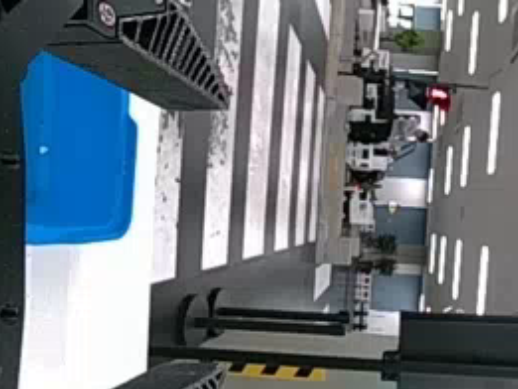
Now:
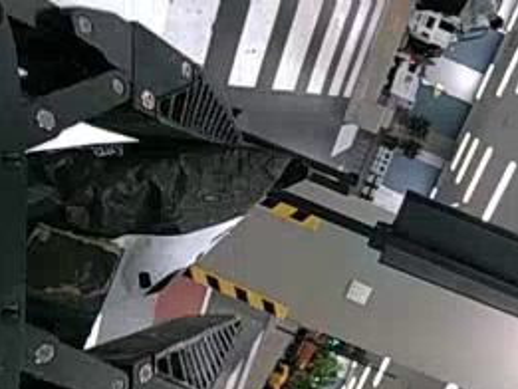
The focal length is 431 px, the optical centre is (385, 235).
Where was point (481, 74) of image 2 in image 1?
[425, 180]
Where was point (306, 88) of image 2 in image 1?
[274, 247]
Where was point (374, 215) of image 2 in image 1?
[376, 345]
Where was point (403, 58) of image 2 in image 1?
[352, 190]
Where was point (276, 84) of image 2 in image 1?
[246, 253]
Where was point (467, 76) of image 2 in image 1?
[413, 185]
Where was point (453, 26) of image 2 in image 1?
[386, 150]
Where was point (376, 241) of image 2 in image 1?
[388, 372]
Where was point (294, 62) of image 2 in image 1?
[257, 228]
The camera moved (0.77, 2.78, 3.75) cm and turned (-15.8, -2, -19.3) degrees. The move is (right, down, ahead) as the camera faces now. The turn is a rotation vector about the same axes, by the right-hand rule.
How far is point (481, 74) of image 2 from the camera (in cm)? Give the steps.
In image 1: (425, 180)
Lens distortion: small
Corrected for the turn = (425, 180) rotated by (15.8, 2, 19.3) degrees = (482, 74)
Parallax in x = 482 − 481 = 1 px, too small to triangulate
Depth by eye ≈ 1109.0 cm
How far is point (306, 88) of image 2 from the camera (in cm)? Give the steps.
In image 1: (274, 247)
Lens distortion: small
Corrected for the turn = (274, 247) rotated by (15.8, 2, 19.3) degrees = (308, 92)
Parallax in y = 92 − 88 = 4 px, too small to triangulate
Depth by eye ≈ 386.3 cm
